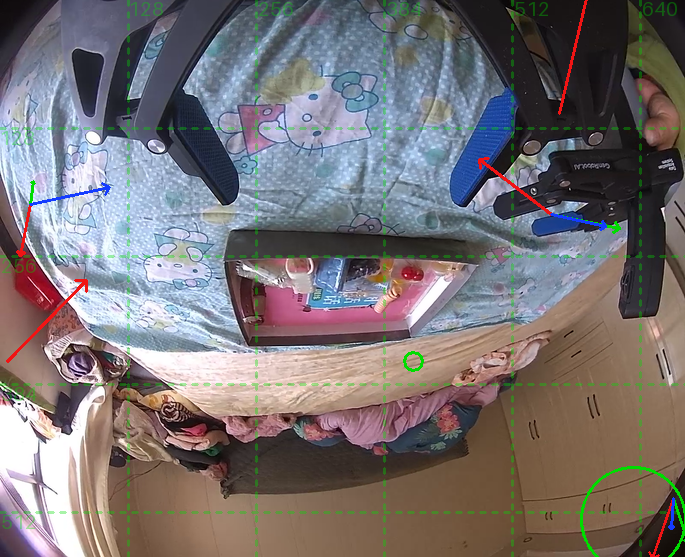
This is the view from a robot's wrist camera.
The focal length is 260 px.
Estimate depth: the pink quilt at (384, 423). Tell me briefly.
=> It's roughly 137.6 cm from the lens.
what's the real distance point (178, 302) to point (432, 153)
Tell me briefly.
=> That's roughly 37.7 cm.
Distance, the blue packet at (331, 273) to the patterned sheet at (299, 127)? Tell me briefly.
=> Close to 14.7 cm.
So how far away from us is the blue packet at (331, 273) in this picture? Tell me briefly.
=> About 27.3 cm.
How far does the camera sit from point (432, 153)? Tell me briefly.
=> Close to 22.0 cm.
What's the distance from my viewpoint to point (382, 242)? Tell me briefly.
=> Roughly 28.6 cm.
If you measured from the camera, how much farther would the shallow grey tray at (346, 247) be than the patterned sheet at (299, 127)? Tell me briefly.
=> The shallow grey tray at (346, 247) is farther by 8.4 cm.
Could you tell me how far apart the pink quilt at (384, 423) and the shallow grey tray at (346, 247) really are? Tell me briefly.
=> It's about 145.0 cm.
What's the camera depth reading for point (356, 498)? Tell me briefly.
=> Point (356, 498) sits about 165.3 cm away.
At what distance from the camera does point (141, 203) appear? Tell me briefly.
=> Around 19.4 cm.
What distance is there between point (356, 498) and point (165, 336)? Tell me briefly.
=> It comes to 222.0 cm.
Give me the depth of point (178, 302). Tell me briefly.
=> Somewhere near 32.9 cm.
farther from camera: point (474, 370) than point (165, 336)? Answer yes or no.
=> yes
